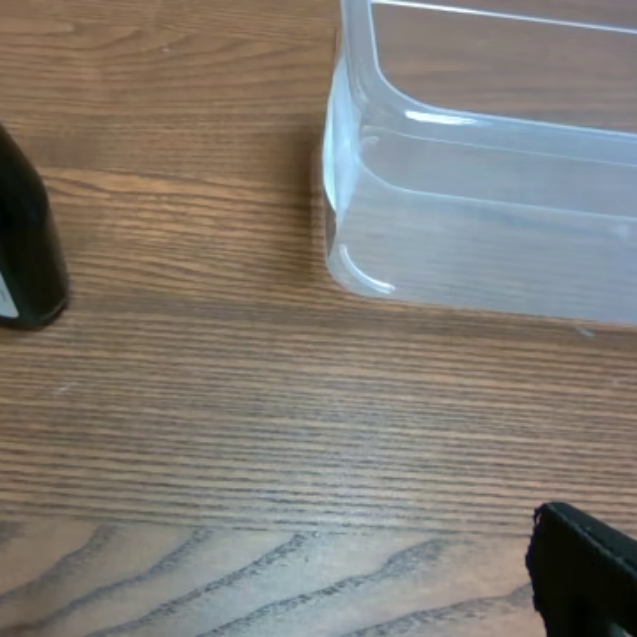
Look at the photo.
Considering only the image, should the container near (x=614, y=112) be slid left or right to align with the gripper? left
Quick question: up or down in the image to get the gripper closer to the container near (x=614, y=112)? up
